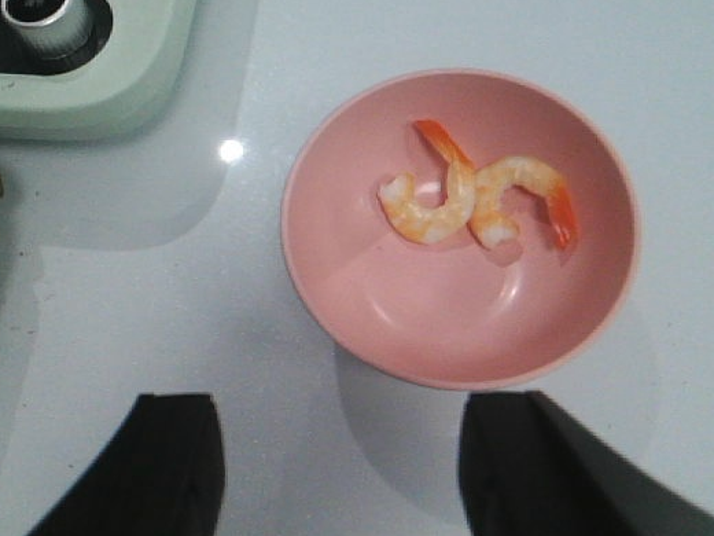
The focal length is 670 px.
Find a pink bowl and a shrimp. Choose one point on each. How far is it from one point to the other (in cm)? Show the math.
Pink bowl: at (453, 315), depth ≈ 29.3 cm
Shrimp: at (422, 223), depth ≈ 30.0 cm
Gap in the image plane ≈ 4.2 cm
Depth gap = 30.0 − 29.3 = 0.7 cm
Total distance = √(gap in the image plane² + depth gap²) = √(4.2² + 0.7²) = 4.3 cm
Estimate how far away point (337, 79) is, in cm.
35.7
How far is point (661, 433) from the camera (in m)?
0.283
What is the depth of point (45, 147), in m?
0.352
